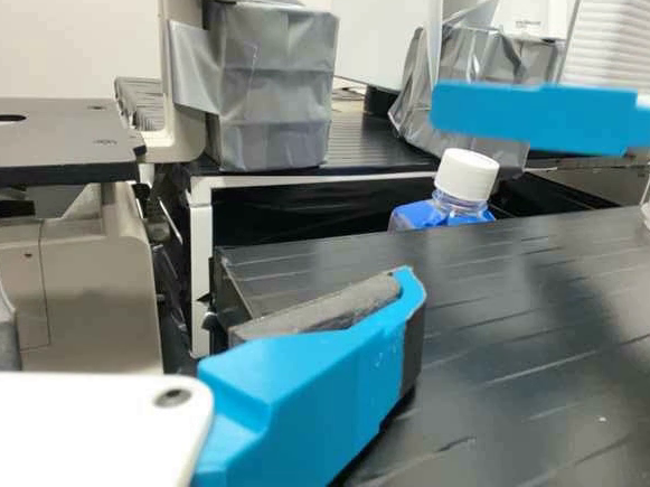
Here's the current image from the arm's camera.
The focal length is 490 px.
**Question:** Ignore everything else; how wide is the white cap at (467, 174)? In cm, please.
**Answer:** 3.8 centimeters

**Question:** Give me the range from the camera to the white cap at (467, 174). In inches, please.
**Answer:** 12.8 inches

